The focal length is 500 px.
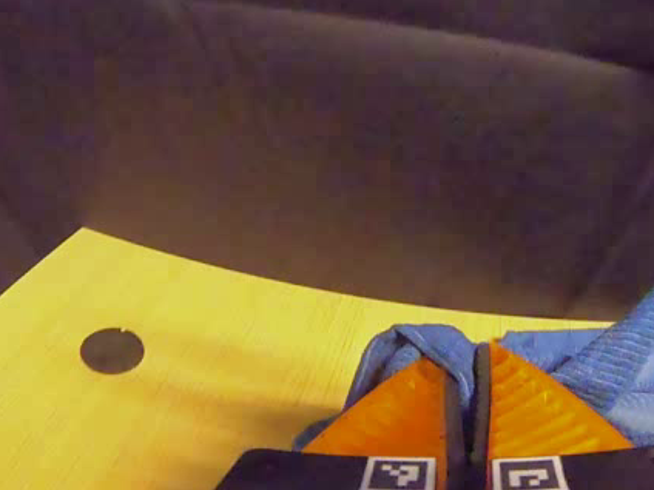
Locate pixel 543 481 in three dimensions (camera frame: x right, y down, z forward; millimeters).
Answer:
(31, 47, 68)

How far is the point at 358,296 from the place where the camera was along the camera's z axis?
16.93 inches

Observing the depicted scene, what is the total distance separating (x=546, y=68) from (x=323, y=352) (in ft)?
0.939

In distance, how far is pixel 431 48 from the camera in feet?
0.837

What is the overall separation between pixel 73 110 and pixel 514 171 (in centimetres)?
36.1

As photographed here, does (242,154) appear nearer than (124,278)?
Yes

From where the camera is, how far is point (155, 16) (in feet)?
0.952

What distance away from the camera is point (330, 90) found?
293mm

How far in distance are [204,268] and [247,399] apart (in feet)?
0.533

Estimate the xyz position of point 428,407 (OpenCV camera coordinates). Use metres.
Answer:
(0.020, 0.043, 0.106)

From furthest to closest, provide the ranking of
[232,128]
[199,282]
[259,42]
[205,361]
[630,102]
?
[199,282], [205,361], [232,128], [259,42], [630,102]

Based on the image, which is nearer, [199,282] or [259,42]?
[259,42]

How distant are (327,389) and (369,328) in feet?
0.242

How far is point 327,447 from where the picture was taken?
0.094 meters

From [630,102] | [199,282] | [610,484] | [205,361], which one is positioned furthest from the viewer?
[199,282]

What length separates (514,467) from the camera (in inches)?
2.92

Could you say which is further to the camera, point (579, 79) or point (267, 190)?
point (267, 190)

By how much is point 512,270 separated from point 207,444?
26.9 centimetres

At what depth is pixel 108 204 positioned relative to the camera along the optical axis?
0.448 m

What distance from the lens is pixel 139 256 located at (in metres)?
0.479

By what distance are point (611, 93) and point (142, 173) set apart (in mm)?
364

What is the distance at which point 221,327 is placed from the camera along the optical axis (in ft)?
1.346

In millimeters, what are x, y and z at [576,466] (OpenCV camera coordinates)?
(38, 46, 70)
